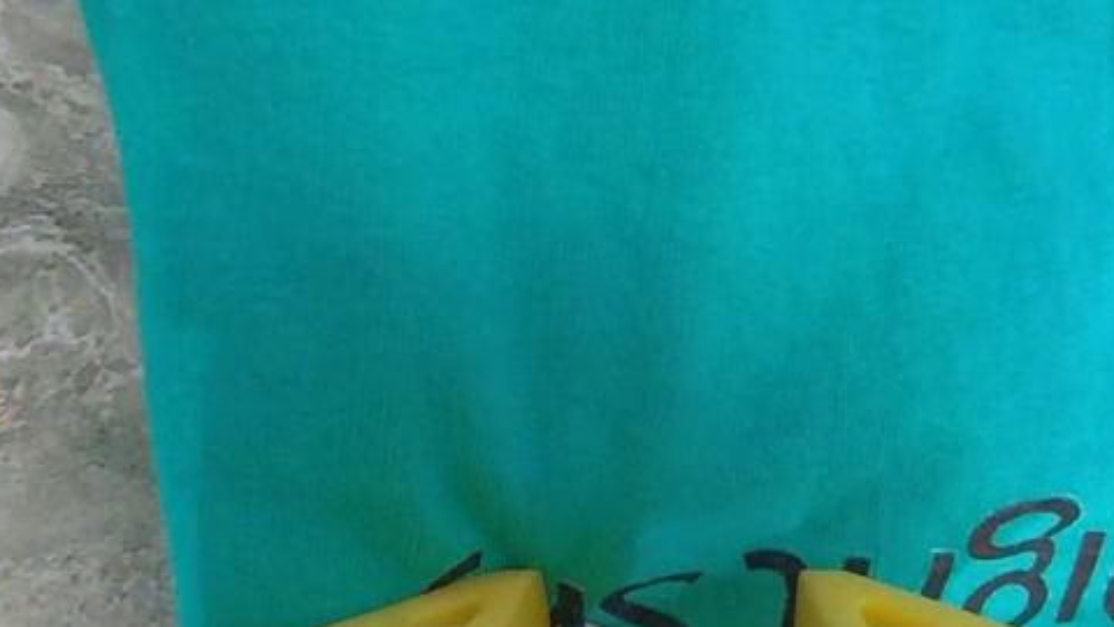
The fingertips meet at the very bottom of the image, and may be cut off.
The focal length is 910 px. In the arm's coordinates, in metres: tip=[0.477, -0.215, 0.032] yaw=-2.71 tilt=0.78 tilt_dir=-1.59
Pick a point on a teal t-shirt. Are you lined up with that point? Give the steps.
Teal t-shirt: at (713, 186)
Spot straight below the gripper: (654, 619)
Offset right in the image ≈ 0.002 m
Offset up in the image ≈ 0.045 m
Image right, in the arm's axes = (cos(yaw), sin(yaw)) = (cos(-2.71), sin(-2.71)) = (-0.908, -0.418)
Image up, in the arm's axes = (-sin(yaw), cos(yaw)) = (0.418, -0.908)
Move = offset right × image right + offset up × image up = 0.002 × (-0.908, -0.418) + 0.045 × (0.418, -0.908) = (0.017, -0.042) m
Target = tip + move = (0.477, -0.215) + (0.017, -0.042) = (0.494, -0.257) m
Distance to move = √(0.017² + (-0.042)²) = 0.045 m
Lined up (within 0.02 m)? 0.045 ≥ 0.02, so no
